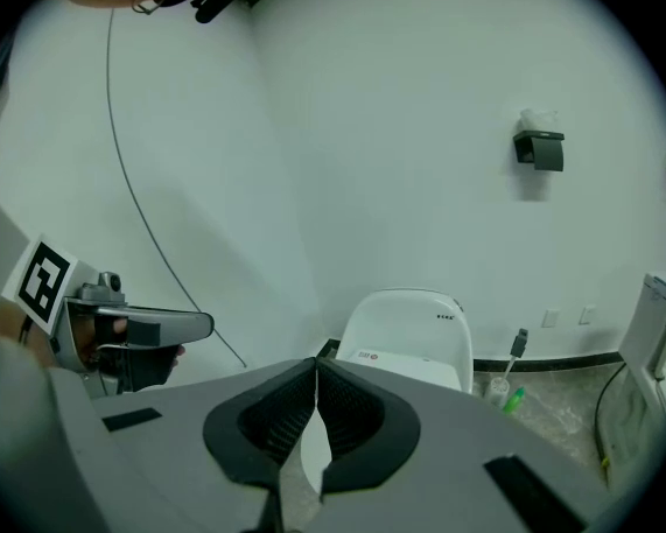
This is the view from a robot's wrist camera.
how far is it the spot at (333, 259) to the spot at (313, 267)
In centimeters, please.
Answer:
14
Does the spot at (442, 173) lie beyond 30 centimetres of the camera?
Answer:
Yes
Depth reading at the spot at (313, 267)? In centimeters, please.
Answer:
100
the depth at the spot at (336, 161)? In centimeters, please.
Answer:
73
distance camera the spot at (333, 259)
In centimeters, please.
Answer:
93
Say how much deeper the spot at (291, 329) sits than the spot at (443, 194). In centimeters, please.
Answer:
22
